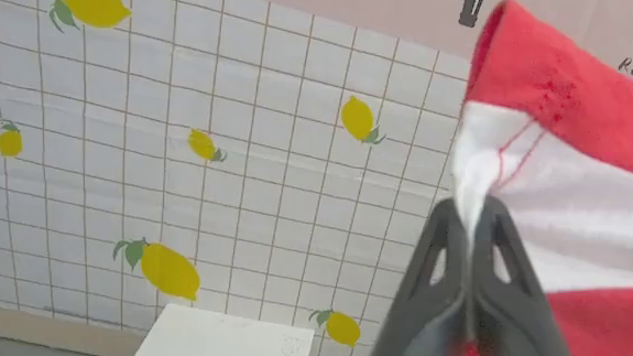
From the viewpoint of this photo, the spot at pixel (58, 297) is 83.6 cm away.
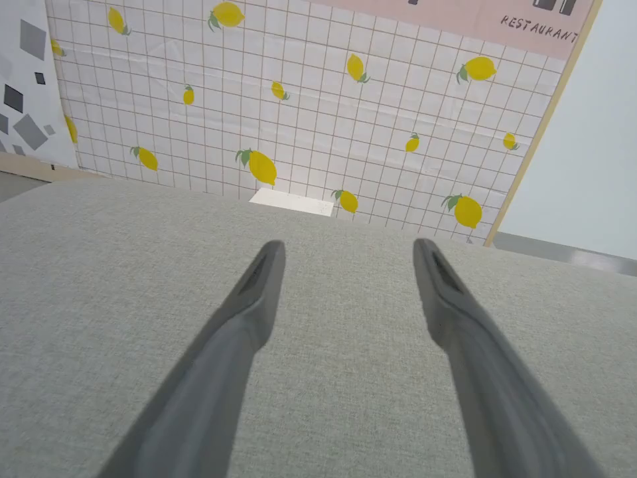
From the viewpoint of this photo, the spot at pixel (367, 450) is 18.0 cm away.
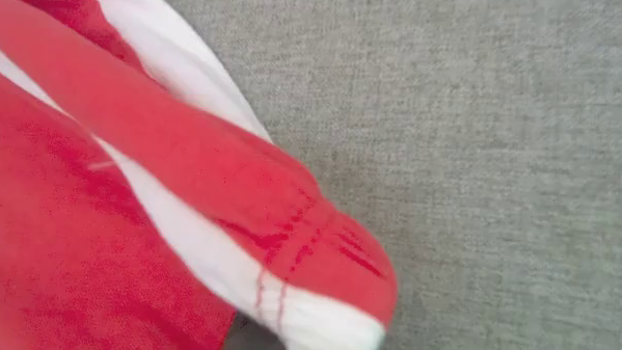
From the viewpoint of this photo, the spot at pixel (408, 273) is 11.2 cm away.
